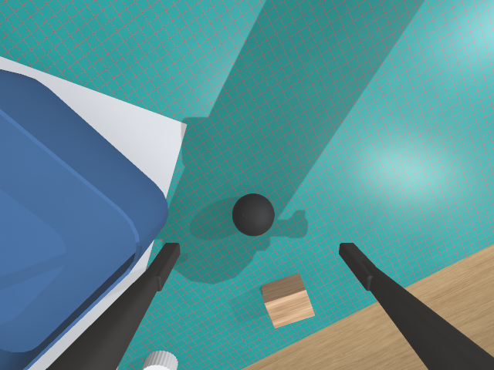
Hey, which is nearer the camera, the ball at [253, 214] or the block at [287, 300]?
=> The ball
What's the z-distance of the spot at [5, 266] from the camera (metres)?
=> 0.231 m
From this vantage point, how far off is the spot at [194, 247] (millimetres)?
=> 237 mm
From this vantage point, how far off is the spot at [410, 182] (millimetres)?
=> 226 mm
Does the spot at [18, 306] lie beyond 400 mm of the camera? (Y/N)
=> N
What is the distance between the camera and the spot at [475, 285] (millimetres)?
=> 1401 mm
